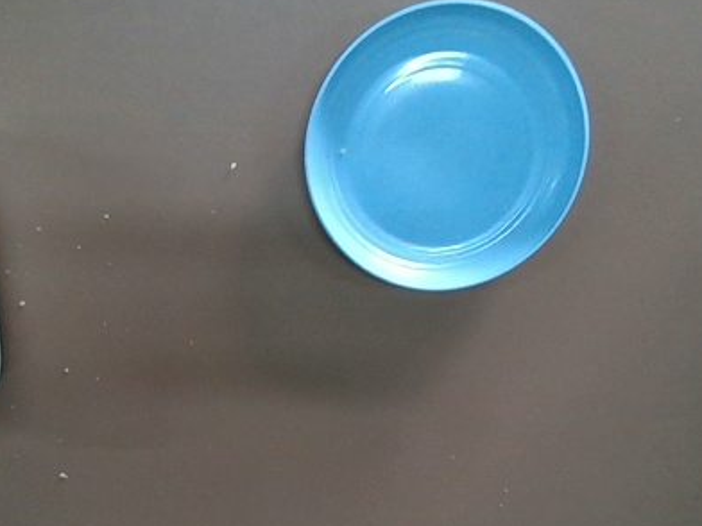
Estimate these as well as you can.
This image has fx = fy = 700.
the round blue plate breadth: 7.7 inches
the round blue plate depth from viewpoint: 19.6 inches
